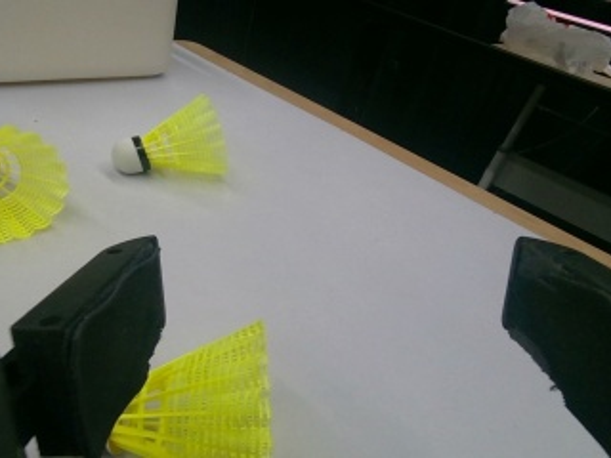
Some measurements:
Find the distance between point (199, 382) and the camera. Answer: Point (199, 382) sits 5.5 in from the camera.
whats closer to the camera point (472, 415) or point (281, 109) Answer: Looking at point (472, 415) and point (281, 109), the camera sits closer to point (472, 415).
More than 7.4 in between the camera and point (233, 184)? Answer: yes
